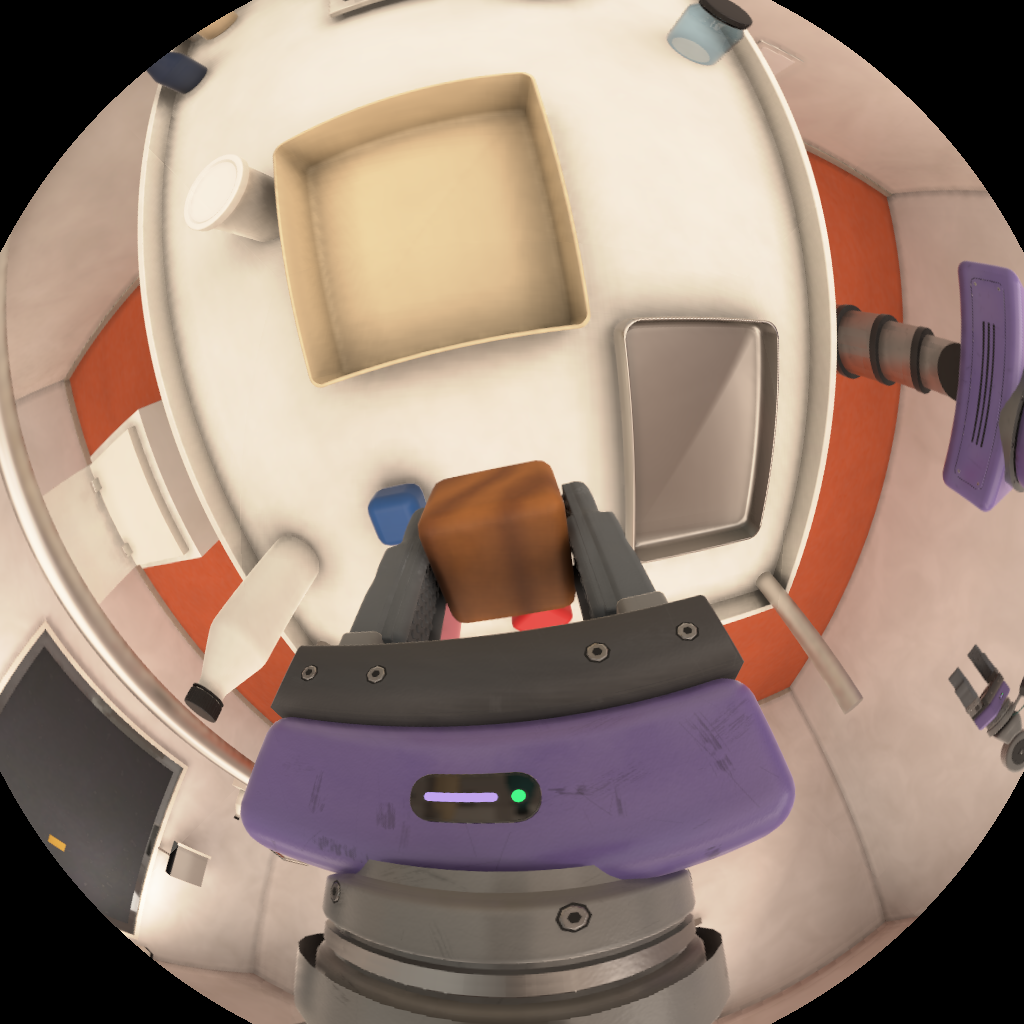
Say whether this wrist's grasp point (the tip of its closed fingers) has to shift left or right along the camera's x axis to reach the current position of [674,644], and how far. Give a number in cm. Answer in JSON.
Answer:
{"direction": "right", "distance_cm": 3.3}

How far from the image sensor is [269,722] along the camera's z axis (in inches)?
87.00

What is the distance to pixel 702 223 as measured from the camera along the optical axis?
196mm

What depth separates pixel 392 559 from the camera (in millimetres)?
114

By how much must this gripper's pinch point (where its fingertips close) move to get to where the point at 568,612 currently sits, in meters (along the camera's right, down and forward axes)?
(0.061, 0.097, 0.184)

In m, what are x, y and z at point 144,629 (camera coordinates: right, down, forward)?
(-2.489, 0.796, 1.280)

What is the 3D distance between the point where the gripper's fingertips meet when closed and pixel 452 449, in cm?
16.5

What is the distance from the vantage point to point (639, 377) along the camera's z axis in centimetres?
26.6

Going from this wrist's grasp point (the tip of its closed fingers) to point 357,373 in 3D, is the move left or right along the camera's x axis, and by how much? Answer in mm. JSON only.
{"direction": "left", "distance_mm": 102}

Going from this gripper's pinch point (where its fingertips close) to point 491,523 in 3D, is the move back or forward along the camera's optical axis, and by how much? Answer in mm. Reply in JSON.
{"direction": "back", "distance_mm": 46}

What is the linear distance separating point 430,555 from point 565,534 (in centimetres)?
4.6

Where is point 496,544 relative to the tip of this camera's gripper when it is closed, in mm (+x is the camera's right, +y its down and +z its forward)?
(-1, 6, -42)

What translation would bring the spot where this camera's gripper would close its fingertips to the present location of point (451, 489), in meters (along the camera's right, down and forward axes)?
(-0.018, -0.013, -0.027)

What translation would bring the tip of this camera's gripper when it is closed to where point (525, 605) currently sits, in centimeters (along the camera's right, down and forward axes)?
(0.9, 3.0, -2.9)

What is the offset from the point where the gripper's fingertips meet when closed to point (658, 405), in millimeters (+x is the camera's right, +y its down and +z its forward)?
(134, -99, 124)

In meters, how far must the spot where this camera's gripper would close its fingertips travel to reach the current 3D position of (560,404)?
0.167

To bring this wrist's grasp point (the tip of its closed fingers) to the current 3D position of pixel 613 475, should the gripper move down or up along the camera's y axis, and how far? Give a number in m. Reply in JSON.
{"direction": "up", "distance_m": 0.039}

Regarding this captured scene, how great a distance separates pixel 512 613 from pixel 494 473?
0.176 ft

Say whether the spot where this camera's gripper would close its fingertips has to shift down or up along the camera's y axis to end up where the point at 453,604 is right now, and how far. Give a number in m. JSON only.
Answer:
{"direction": "down", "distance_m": 0.030}

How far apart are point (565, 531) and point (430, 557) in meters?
0.046
